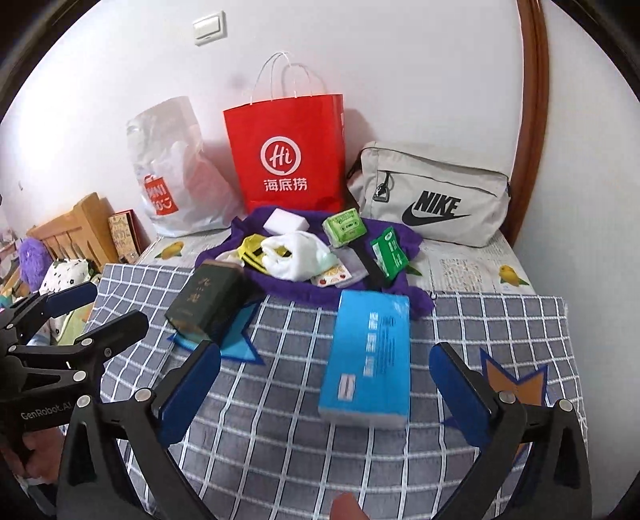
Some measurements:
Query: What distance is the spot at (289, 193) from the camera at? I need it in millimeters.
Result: Roughly 507 millimeters from the viewpoint.
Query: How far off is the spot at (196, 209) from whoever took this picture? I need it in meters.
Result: About 0.479 meters from the camera.
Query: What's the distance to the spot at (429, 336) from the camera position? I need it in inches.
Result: 12.2 inches, roughly.
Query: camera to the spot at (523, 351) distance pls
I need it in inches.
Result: I'd say 10.5 inches.
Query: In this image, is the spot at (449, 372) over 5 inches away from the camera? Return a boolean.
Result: false
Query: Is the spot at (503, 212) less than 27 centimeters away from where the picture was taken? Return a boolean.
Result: false
